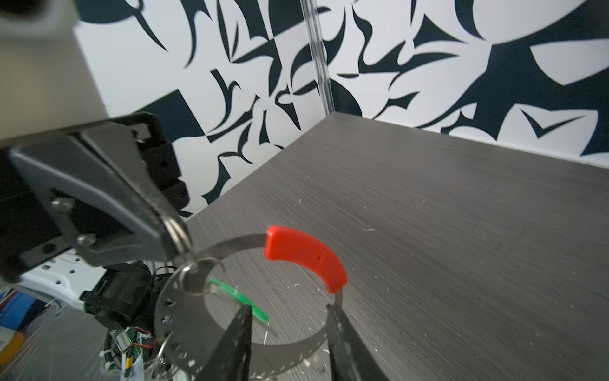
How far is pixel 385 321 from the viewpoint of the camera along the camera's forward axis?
312 millimetres

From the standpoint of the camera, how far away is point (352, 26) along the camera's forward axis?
0.620 meters

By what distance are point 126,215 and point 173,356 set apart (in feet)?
0.236

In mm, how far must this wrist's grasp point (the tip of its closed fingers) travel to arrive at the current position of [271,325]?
311

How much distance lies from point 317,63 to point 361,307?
2.466 feet

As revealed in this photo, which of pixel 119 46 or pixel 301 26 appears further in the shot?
pixel 301 26

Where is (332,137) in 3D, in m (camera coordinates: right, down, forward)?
(0.140, -0.173, 0.709)

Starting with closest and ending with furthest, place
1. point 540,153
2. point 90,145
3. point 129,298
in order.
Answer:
point 90,145 < point 129,298 < point 540,153

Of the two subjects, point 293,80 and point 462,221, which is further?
point 293,80

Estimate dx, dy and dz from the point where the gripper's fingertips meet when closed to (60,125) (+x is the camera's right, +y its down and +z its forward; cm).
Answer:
(-12.4, -8.5, 2.2)

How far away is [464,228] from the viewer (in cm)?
36.6

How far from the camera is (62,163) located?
3.60 inches

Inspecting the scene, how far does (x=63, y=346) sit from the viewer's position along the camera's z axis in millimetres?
464

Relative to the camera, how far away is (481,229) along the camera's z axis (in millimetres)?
356

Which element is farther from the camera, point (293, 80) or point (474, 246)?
point (293, 80)

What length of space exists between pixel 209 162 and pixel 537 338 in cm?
75.8

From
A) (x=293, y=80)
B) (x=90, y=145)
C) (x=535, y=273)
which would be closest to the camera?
(x=90, y=145)

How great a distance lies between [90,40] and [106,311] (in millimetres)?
514

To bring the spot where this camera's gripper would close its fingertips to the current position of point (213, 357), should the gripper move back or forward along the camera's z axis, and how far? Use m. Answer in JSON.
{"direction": "back", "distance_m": 0.030}

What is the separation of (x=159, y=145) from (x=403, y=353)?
1.175 feet

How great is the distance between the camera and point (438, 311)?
300 mm

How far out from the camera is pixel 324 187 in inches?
21.76

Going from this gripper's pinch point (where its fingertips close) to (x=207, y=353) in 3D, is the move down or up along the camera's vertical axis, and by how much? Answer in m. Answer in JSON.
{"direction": "down", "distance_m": 0.027}

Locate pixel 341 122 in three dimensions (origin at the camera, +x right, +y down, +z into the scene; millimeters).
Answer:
(180, -233, 754)

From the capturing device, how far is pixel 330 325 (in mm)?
87

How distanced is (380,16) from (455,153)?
37.3cm

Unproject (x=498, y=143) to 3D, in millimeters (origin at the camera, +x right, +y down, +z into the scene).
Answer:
(481, -107, 491)
